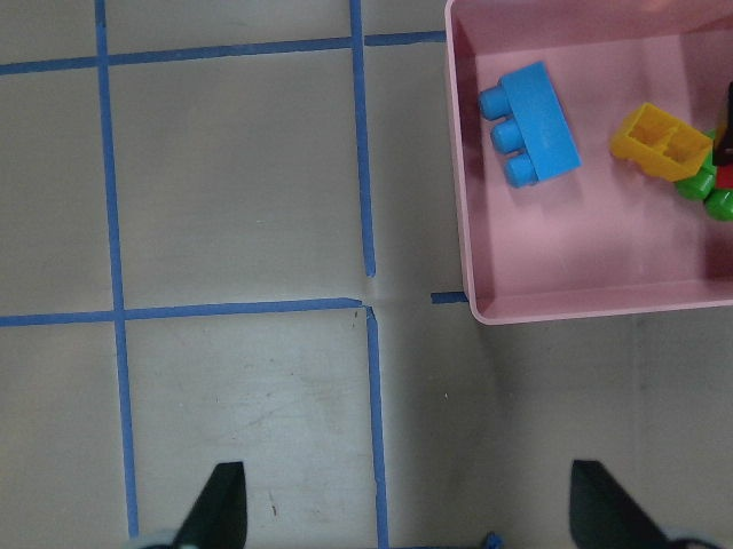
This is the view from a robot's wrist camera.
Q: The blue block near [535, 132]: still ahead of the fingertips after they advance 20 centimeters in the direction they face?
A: Yes
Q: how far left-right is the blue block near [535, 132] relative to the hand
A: 125 millimeters to the right
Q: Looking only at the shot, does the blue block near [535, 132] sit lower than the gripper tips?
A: No
